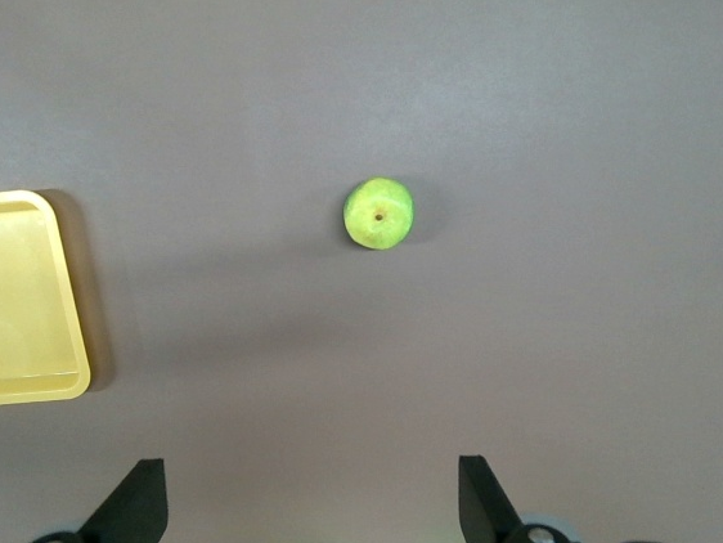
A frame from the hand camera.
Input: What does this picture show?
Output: A gripper's two dark fingers reach in from the bottom edge over a plain grey surface that holds a round green fruit and a yellow tray, which is partly cut off at the left.
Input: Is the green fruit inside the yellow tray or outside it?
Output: It is outside the tray, on the grey surface to the tray's right.
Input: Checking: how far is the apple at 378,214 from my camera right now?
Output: ~20.8 in
